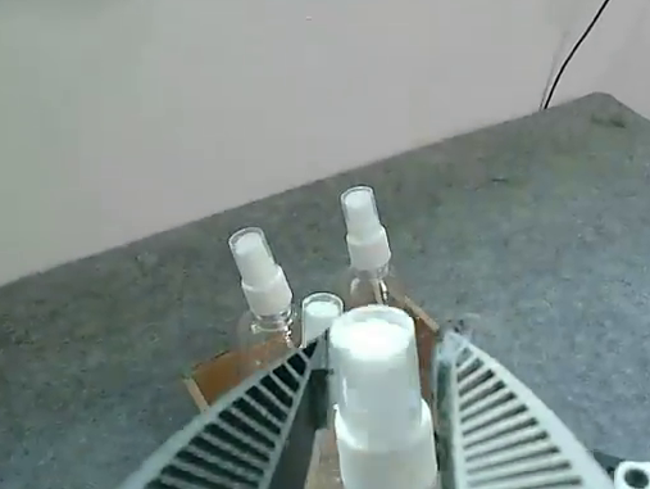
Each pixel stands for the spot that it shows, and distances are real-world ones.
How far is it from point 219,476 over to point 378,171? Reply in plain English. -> Around 517 mm.
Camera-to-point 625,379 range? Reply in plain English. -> Depth: 389 mm.
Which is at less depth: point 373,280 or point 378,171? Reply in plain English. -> Point 373,280, I think.
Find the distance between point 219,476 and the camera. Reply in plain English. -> Point 219,476 sits about 91 mm away.
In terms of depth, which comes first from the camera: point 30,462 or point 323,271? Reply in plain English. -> Point 30,462 is in front.
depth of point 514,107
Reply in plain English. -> Roughly 677 mm from the viewpoint.
